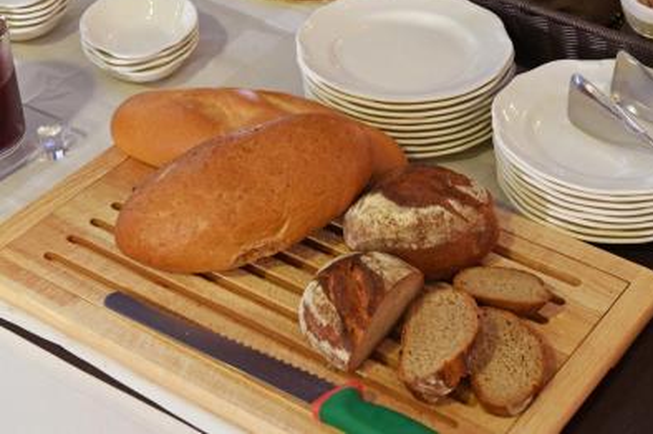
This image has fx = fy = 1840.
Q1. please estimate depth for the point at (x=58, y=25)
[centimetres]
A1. 188.2 centimetres, roughly.

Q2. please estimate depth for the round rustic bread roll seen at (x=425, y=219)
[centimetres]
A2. 146.6 centimetres, roughly.

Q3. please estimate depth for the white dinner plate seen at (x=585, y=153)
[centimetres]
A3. 158.2 centimetres, roughly.

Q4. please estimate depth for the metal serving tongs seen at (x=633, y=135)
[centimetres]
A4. 156.8 centimetres, roughly.

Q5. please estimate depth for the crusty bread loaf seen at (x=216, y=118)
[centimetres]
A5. 160.6 centimetres, roughly.

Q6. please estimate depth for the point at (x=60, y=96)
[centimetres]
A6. 177.0 centimetres, roughly.

